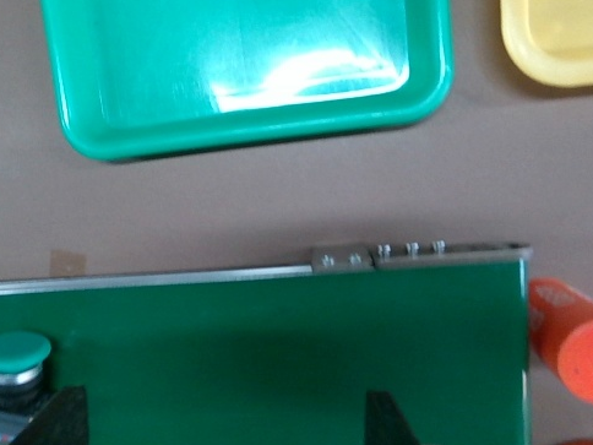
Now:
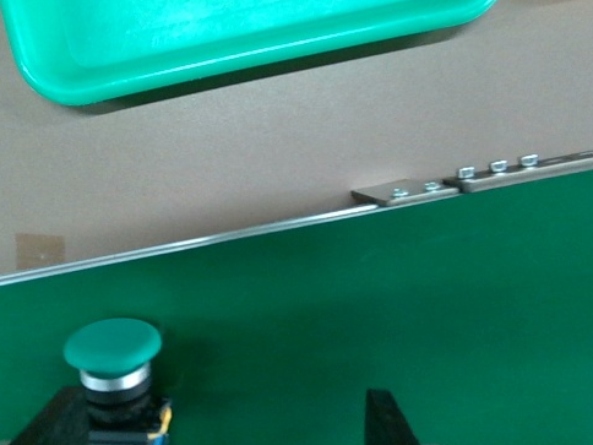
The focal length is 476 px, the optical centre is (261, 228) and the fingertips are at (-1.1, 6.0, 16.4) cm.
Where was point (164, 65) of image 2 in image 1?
[173, 135]
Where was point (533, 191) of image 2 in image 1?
[438, 274]
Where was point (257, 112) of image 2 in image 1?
[244, 174]
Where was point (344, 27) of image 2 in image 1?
[313, 118]
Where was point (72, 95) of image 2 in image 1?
[97, 152]
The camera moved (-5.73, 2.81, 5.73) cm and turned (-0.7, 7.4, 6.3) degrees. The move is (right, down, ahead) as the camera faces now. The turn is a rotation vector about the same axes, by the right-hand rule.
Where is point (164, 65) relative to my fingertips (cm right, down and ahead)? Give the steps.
In image 1: (173, 135)
Lens distortion: small
Corrected for the turn = (173, 135) rotated by (0.7, -7.4, -6.3) degrees = (97, 140)
Disparity in y = 140 - 65 = 75 px
Pixels from centre = 140 - 228 = -88 px
Depth = (focal length * move down - pixels from centre * move ahead) / disparity = (476 * 2.81 - (-88) * 5.73) / 75 = (1337.56 - (-504.24)) / 75 = 1841.8 / 75 = 24.6 cm
Right of the camera = (x - centre x) * depth / focal length = (164 - 261) * 24.6 / 476 = -5.0 cm
Down from the camera = (y - centre y) * depth / focal length = (65 - 228) * 24.6 / 476 = -8.4 cm
From the fingertips = (right, down, depth) - fingertips = (-5.0, -8.4, 24.6) - (-1.1, 6.0, 16.4) = (-3.9, -14.4, 8.2) cm
Would the fingertips close on that exact spot? no
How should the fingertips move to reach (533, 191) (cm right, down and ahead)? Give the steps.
In image 1: (438, 274)
Lens distortion: small
Corrected for the turn = (438, 274) rotated by (0.7, -7.4, -6.3) degrees = (374, 251)
Disparity in x = 374 - 533 = -159 px
Pixels from centre = 374 - 261 = 113 px
Depth = (focal length * move right - pixels from centre * move ahead) / disparity = (476 * (-5.73) - 113 * 5.73) / (-159) = (-2727.48 - 647.49) / (-159) = -3374.97 / (-159) = 21.2 cm
Right of the camera = (x - centre x) * depth / focal length = (533 - 261) * 21.2 / 476 = 12.1 cm
Down from the camera = (y - centre y) * depth / focal length = (191 - 228) * 21.2 / 476 = -1.6 cm
From the fingertips = (right, down, depth) - fingertips = (12.1, -1.6, 21.2) - (-1.1, 6.0, 16.4) = (13.2, -7.6, 4.8) cm
Would the fingertips close on that exact spot? no
